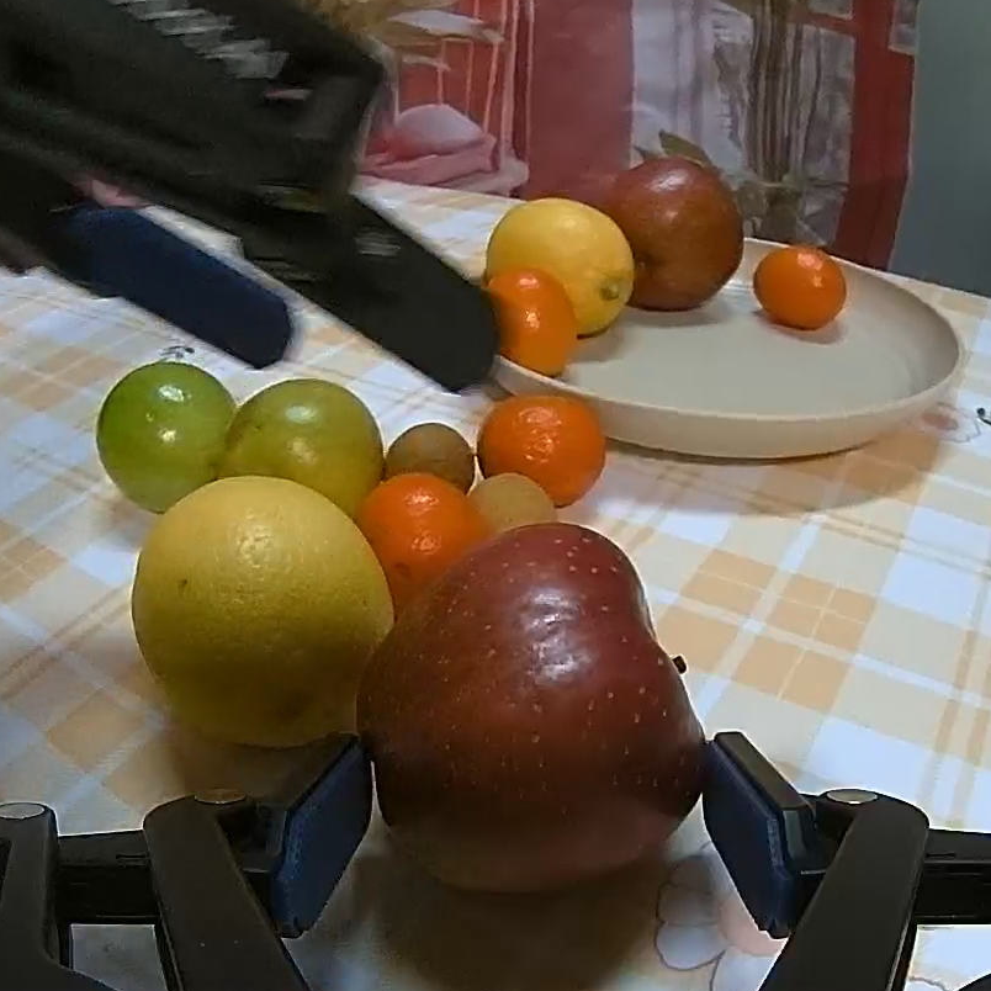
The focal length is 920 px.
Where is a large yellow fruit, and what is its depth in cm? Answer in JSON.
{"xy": [260, 592], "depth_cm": 17.4}
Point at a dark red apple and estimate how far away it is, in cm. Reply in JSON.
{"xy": [528, 720], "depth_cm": 11.5}
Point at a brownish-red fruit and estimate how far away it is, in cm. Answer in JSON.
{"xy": [672, 208], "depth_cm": 36.0}
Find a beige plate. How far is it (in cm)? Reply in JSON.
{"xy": [713, 381], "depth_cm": 33.7}
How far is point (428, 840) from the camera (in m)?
0.121
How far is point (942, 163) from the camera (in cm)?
134.8
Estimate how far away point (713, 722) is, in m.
0.202
